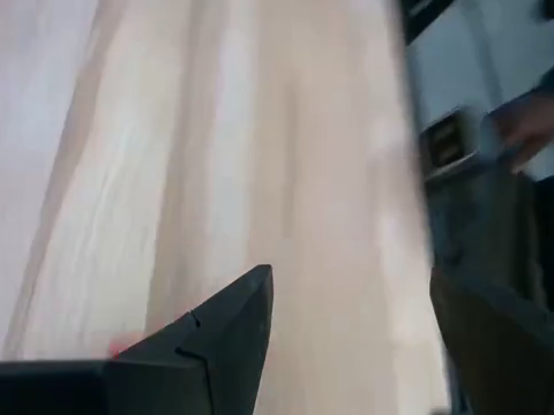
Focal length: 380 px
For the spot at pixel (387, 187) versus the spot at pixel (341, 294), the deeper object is the spot at pixel (387, 187).
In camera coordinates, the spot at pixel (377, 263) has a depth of 23.6 cm.
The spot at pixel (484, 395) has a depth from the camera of 7.5 cm.
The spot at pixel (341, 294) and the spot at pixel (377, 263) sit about 3.7 cm from each other.
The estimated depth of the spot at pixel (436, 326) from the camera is 23.8 cm.
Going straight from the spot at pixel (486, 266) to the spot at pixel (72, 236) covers 27.0 cm.
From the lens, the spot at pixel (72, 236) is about 17.0 cm away.
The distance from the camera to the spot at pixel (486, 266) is 27.0 cm.
